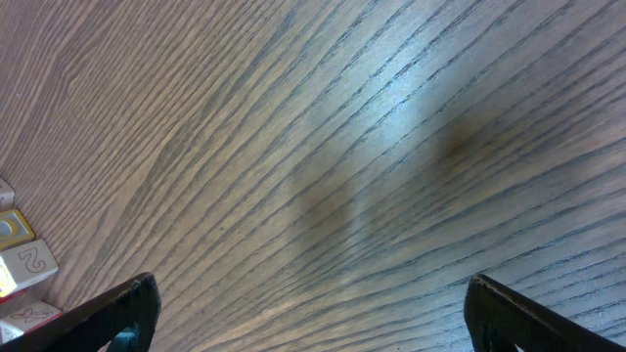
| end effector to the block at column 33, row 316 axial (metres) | 0.119 |
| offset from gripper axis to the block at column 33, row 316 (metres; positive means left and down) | (0.235, 0.149) |
